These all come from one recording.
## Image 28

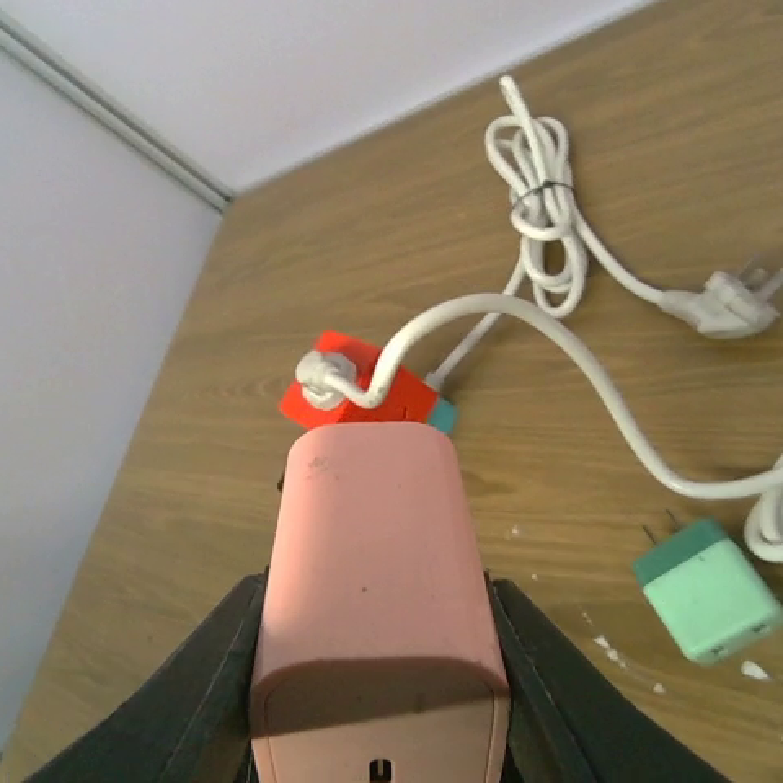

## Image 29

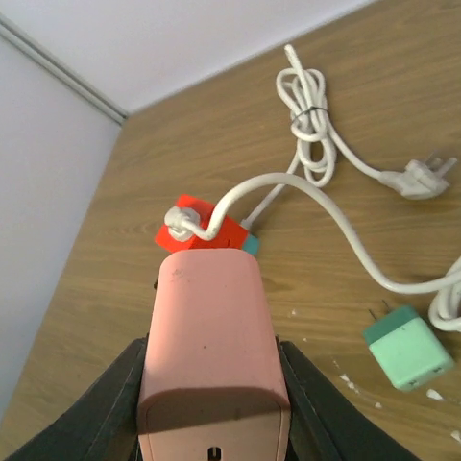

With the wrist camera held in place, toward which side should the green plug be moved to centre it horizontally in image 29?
Left
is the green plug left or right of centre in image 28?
Right
